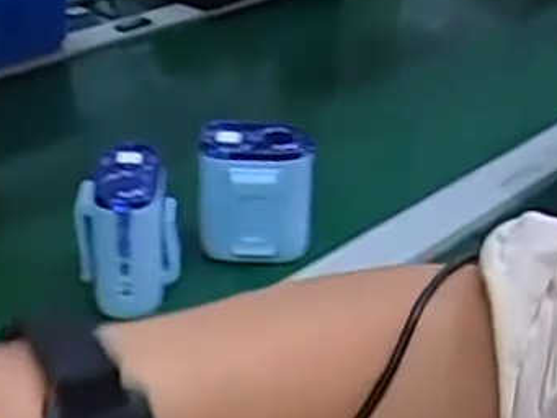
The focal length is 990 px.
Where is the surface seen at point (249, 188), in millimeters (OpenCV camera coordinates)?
(-18, -12, 595)

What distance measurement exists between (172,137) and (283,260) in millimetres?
358

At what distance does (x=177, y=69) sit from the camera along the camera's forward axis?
1.02 m

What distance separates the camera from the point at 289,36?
110.6 centimetres

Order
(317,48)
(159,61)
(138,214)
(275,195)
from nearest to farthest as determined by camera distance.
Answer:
(138,214), (275,195), (159,61), (317,48)

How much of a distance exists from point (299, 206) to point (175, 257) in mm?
83

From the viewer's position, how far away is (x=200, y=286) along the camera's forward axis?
648mm

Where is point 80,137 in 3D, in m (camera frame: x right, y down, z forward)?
(-0.182, -0.066, 0.913)

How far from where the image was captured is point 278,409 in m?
0.35

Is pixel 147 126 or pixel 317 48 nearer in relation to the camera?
pixel 147 126

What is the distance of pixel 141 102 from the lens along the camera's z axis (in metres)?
0.97

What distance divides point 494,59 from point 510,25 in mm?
99

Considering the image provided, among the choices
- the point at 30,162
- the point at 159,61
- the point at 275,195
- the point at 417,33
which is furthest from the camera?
the point at 417,33

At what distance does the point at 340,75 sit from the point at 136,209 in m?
0.60

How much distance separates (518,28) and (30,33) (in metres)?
0.69

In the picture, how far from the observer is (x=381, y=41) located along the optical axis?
3.829 ft

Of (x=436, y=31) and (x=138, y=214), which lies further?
(x=436, y=31)

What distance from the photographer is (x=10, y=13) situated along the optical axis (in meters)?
0.87

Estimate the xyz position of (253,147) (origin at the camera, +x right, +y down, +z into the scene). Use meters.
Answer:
(-0.015, -0.037, 0.605)

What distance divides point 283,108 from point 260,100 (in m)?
0.03

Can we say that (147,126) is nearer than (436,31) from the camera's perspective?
Yes

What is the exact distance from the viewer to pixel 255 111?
107.1 centimetres

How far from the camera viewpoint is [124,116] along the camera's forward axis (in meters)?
0.94
